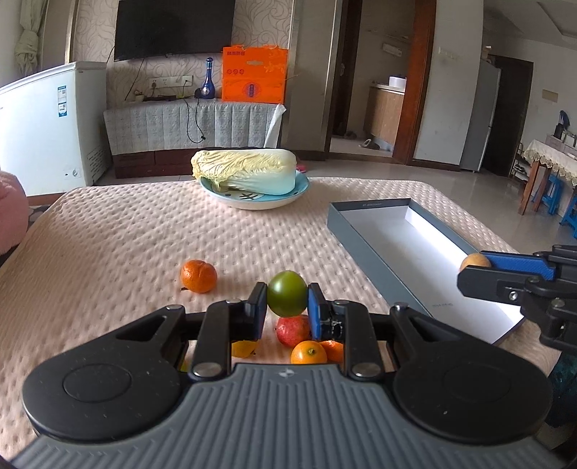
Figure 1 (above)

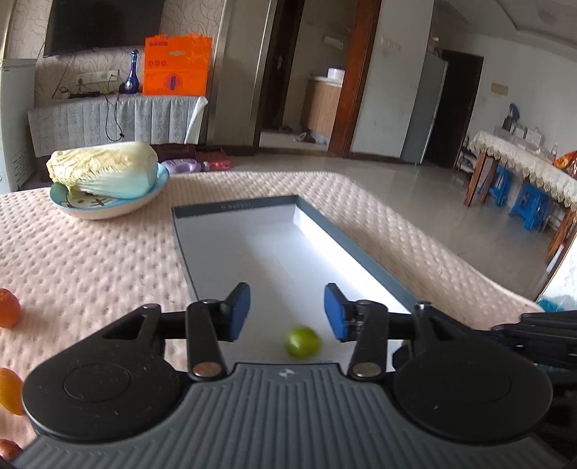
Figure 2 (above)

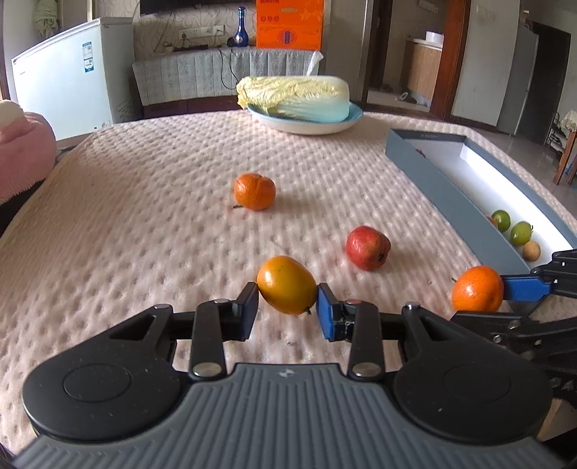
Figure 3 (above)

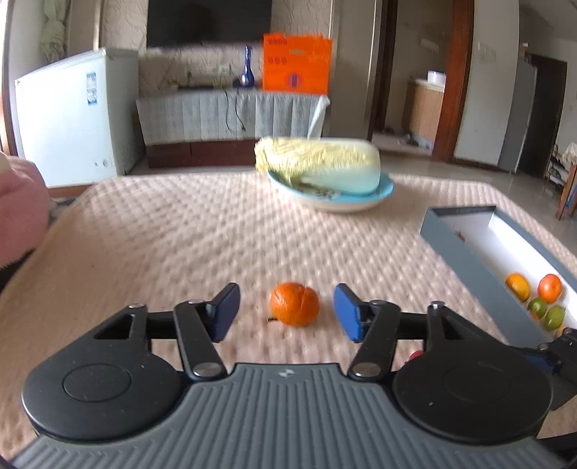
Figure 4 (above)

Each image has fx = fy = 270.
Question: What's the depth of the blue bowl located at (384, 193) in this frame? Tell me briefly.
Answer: Looks like 39.1 cm.

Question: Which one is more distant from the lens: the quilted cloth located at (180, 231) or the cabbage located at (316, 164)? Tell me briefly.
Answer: Looks like the cabbage.

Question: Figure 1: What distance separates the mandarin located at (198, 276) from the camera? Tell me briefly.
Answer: 27.4 cm or so.

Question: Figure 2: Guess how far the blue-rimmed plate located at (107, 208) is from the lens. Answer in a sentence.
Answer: The blue-rimmed plate located at (107, 208) sits about 29.3 cm away.

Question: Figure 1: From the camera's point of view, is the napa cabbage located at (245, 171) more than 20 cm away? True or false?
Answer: True.

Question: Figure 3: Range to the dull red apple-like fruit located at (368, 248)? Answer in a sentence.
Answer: It's roughly 19.9 cm from the lens.

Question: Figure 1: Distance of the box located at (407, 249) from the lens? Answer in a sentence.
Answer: The depth is 39.5 cm.

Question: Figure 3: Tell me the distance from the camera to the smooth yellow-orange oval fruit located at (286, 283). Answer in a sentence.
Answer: The camera is 14.3 cm from the smooth yellow-orange oval fruit located at (286, 283).

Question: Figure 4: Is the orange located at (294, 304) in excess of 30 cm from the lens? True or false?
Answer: False.

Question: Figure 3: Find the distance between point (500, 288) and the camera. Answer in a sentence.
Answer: The depth is 13.5 cm.

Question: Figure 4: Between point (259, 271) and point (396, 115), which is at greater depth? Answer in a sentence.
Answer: That's point (396, 115).

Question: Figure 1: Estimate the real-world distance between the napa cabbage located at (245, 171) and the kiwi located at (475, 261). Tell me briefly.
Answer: 39.8 cm or so.

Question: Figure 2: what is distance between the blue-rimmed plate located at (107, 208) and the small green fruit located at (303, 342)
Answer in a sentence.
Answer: My estimate is 28.9 cm.

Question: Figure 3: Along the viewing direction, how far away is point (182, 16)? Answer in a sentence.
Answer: I'd say 140.7 cm.

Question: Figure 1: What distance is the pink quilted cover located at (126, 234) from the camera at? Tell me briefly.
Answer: 36.0 cm.

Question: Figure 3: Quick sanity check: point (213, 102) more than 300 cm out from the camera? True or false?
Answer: False.

